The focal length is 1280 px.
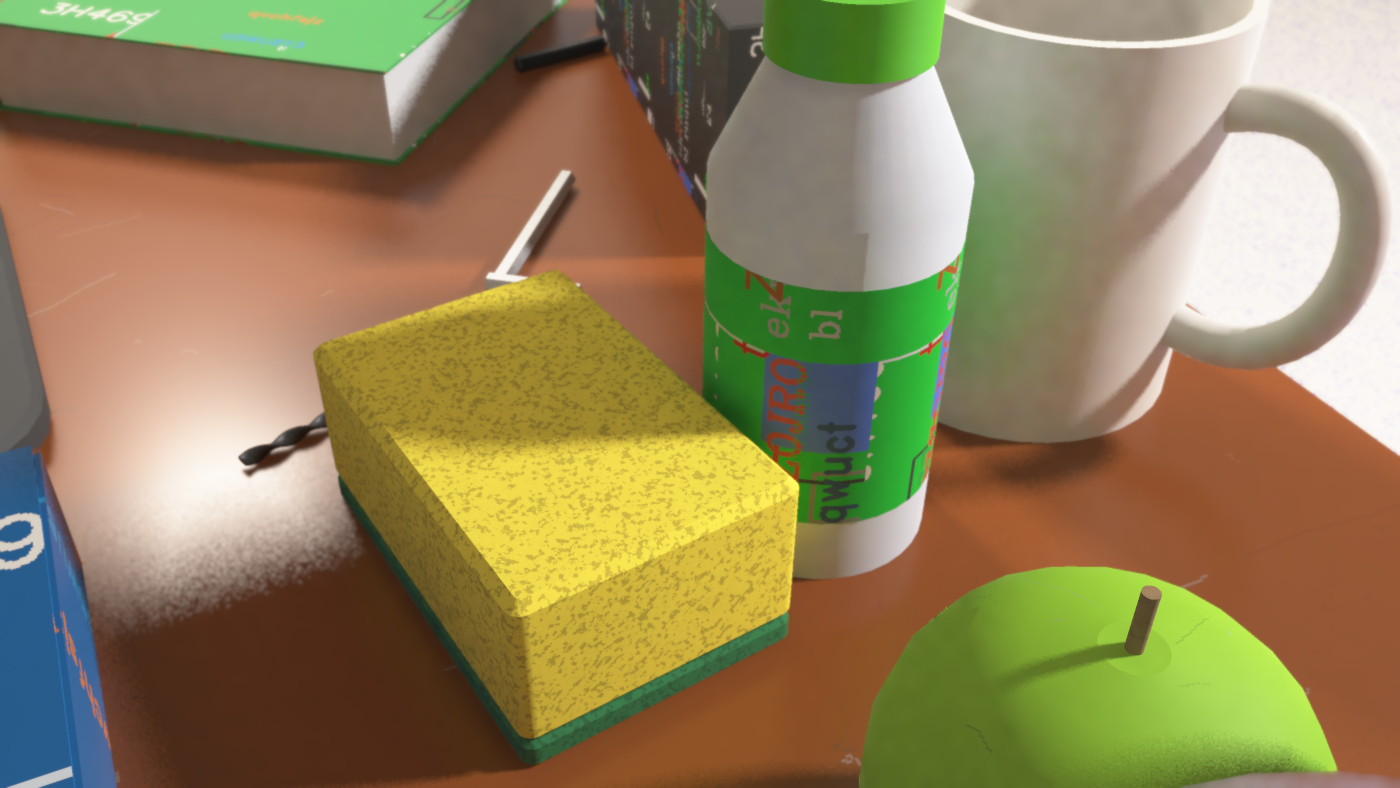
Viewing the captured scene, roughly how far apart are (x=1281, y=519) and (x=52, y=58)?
1.280 feet

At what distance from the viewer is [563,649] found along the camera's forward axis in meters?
0.210

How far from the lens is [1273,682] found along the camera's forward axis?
6.63 inches

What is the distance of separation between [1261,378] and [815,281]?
0.157 metres

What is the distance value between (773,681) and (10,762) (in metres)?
0.125

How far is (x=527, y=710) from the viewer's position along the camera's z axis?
21.3cm

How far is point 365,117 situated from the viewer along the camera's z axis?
40.0 centimetres

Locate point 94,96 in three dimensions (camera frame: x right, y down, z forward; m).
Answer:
(-0.200, -0.098, 0.424)

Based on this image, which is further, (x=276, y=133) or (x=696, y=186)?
(x=276, y=133)

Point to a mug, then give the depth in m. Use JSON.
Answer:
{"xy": [1122, 205], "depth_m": 0.261}

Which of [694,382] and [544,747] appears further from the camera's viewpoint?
[694,382]

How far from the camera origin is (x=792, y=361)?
0.230 metres

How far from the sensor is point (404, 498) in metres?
0.231

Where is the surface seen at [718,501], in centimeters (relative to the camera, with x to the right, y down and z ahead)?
(0.3, 1.8, 22.0)

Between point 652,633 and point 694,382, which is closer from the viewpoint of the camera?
point 652,633

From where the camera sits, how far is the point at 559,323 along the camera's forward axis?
26.3 cm

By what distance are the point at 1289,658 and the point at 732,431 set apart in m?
0.116

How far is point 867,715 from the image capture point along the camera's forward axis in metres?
0.233
